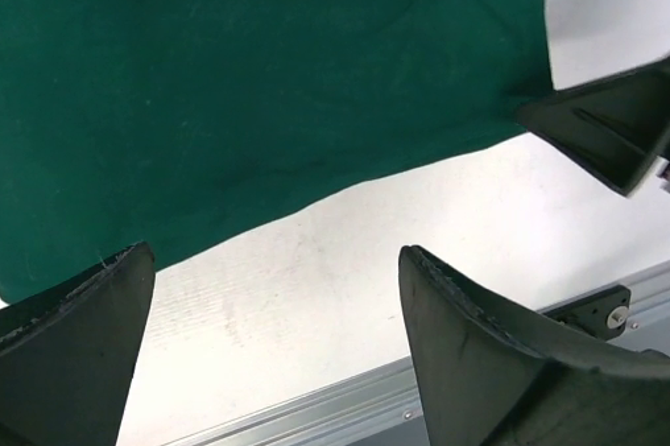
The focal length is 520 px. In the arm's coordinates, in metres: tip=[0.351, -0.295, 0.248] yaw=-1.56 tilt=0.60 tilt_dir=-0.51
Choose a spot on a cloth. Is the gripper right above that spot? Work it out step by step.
Cloth: at (168, 60)
Where the gripper would land: (197, 121)
Offset right in the picture ≈ -0.014 m
Offset up in the picture ≈ 0.035 m
Picture right, in the arm's axes = (cos(yaw), sin(yaw)) = (cos(-1.56), sin(-1.56)) = (0.011, -1.000)
Picture up, in the arm's axes = (-sin(yaw), cos(yaw)) = (1.000, 0.011)
Move = offset right × picture right + offset up × picture up = -0.014 × (0.011, -1.000) + 0.035 × (1.000, 0.011) = (0.035, 0.014) m
New position = tip + move = (0.351, -0.295) + (0.035, 0.014) = (0.386, -0.281) m
Distance to move = √(0.035² + 0.014²) = 0.038 m
Lined up (within 0.02 m)? 0.038 ≥ 0.02, so no
